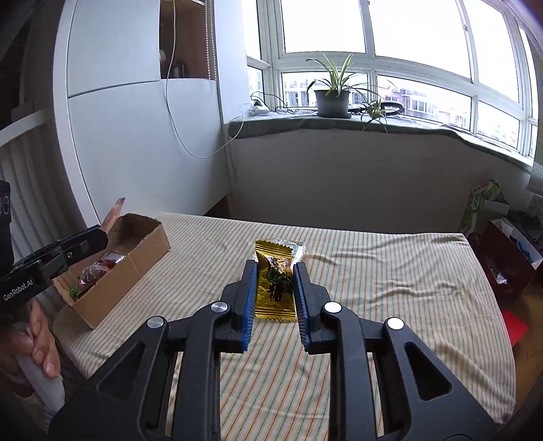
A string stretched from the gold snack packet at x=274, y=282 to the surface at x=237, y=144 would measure 32.4 inches.
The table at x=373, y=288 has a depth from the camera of 11.2 inches.
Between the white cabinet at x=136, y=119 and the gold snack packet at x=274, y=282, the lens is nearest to the gold snack packet.
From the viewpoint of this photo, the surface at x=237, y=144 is 33.1 inches away.
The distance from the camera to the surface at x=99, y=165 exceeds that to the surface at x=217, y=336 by 11.4 inches.
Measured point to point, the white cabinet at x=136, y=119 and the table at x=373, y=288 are 25.7 inches apart.
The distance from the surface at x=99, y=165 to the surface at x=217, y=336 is 20.0 inches.
